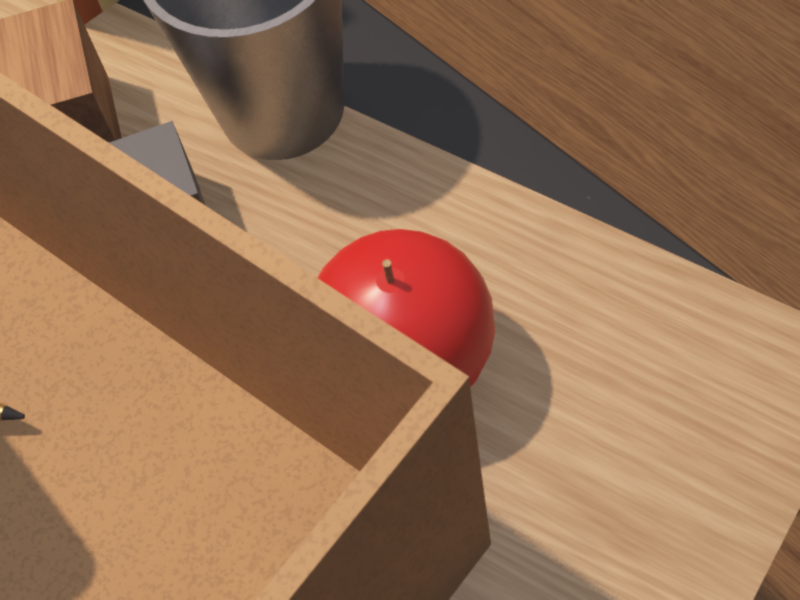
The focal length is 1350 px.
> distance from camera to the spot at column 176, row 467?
43.9 centimetres
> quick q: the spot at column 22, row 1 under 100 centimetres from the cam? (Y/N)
Y
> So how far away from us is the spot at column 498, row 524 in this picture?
42.2 centimetres
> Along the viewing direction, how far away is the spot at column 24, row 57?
47.6 centimetres
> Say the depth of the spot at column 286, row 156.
49.6 centimetres
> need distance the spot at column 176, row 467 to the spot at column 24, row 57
15.6 centimetres
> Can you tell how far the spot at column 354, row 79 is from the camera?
51.5 centimetres
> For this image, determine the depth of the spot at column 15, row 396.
45.8 centimetres
